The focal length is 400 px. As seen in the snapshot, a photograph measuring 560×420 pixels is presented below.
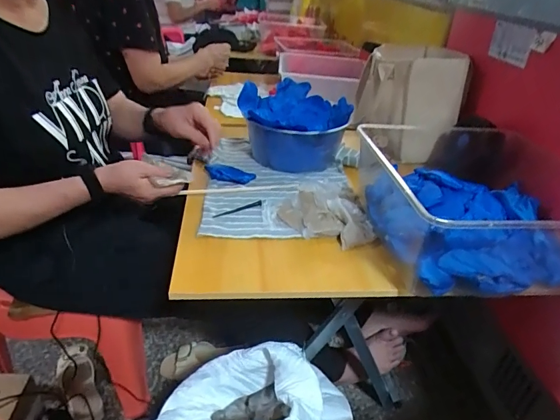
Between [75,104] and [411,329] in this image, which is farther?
[411,329]

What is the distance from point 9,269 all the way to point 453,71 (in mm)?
1067

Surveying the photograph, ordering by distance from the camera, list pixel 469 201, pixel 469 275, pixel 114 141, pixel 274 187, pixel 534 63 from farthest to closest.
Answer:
pixel 114 141 → pixel 534 63 → pixel 274 187 → pixel 469 201 → pixel 469 275

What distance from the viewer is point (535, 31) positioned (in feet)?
2.925

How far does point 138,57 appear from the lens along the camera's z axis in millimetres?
1756

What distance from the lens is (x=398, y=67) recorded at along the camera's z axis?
1054mm

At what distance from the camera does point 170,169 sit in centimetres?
75.7

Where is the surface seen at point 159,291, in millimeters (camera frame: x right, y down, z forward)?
(-222, 150, 746)

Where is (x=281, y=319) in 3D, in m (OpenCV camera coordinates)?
(0.004, 0.287, 1.059)

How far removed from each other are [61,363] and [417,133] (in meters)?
1.101

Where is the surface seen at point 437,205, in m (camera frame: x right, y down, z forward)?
(0.256, -0.007, 0.661)

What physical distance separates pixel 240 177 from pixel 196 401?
42.8 cm

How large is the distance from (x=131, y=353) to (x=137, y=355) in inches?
0.50

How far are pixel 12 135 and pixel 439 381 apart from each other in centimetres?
118.4

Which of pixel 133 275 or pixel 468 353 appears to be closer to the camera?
pixel 133 275

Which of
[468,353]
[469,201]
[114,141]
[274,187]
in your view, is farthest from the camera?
[468,353]

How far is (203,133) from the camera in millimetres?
822

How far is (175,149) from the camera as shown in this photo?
0.949 meters

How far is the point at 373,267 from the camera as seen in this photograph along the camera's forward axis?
62.3 centimetres

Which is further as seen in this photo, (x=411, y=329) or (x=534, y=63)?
(x=411, y=329)

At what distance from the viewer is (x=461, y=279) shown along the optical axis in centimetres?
54.5

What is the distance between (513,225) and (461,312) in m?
0.750

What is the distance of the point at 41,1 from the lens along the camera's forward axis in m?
0.892
